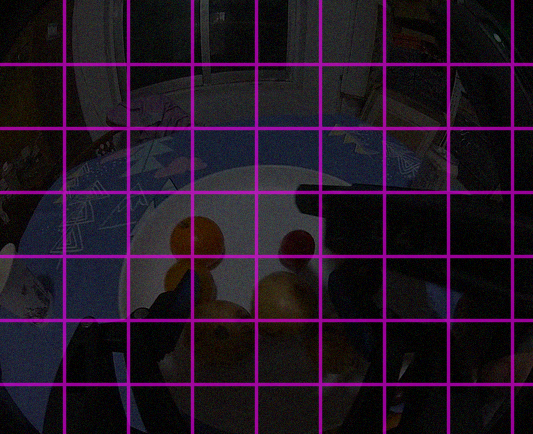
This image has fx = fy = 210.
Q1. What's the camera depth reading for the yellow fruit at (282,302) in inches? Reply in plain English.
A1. Somewhere near 4.4 inches.

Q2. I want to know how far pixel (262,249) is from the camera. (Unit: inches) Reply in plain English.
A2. Close to 7.5 inches.

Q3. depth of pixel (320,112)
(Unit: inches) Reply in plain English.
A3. It's about 49.4 inches away.

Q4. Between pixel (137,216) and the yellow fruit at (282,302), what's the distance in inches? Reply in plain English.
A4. 8.4 inches

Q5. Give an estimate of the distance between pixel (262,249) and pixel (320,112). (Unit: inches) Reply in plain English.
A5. Looks like 54.2 inches.

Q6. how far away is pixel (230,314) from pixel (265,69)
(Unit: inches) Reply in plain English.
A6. Estimated: 55.3 inches.

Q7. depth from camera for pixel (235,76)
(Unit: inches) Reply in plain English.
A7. The camera is 41.3 inches from pixel (235,76).

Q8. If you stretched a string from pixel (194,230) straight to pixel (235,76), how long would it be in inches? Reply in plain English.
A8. I get 50.4 inches.

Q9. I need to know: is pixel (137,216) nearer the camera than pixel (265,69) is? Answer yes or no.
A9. Yes

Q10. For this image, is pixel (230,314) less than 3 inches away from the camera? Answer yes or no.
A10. No

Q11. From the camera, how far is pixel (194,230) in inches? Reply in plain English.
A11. 6.0 inches or so.

